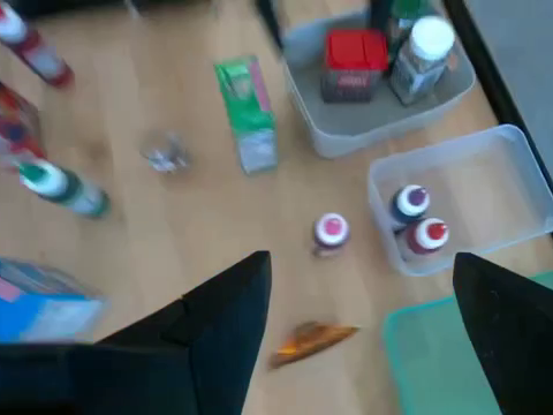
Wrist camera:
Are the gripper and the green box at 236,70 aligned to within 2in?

no

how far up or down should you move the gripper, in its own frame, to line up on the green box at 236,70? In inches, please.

up 2.0in

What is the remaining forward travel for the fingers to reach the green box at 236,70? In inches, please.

roughly 10.4in

